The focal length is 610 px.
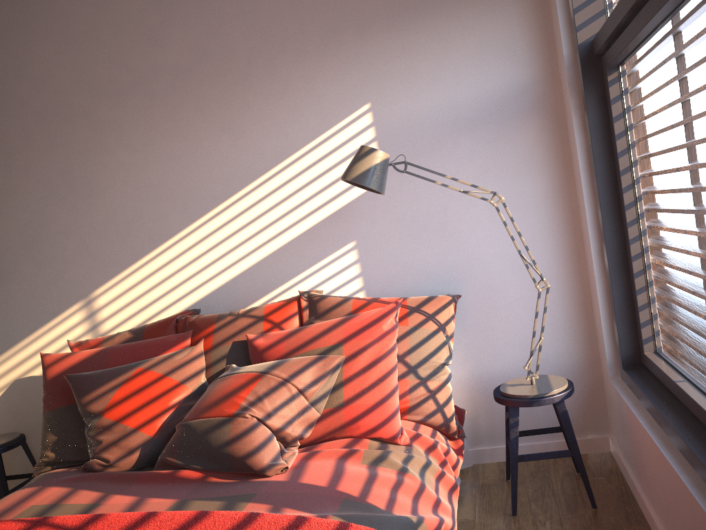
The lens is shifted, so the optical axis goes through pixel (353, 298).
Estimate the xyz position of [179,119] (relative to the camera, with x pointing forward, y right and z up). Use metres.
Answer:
(3.17, -0.90, 0.93)

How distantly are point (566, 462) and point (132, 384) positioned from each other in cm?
205

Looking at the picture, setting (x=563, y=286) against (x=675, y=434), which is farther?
(x=563, y=286)

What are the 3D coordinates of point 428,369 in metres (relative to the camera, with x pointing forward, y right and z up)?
(2.64, 0.33, -0.31)

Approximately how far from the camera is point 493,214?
2.92 meters

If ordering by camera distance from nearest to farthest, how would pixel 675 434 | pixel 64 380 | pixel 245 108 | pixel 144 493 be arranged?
pixel 675 434 < pixel 144 493 < pixel 64 380 < pixel 245 108

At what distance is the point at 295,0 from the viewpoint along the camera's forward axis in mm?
2959

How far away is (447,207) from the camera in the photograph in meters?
2.96

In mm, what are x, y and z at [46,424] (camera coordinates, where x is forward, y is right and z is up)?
(2763, -1387, -567)

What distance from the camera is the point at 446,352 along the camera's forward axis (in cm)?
275

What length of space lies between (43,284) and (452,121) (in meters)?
2.44

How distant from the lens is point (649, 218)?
91.6 inches

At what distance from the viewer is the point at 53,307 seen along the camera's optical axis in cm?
350

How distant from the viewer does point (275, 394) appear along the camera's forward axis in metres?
2.27

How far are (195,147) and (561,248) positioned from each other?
191cm

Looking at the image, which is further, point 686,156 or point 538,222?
point 538,222

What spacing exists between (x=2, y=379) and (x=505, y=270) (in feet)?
9.76

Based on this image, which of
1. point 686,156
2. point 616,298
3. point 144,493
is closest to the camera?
point 686,156

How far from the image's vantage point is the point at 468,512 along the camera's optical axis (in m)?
2.64

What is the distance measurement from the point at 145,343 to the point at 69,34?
67.4 inches

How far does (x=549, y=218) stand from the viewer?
2.87 meters

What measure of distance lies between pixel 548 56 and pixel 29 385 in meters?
3.34

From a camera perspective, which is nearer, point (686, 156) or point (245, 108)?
point (686, 156)
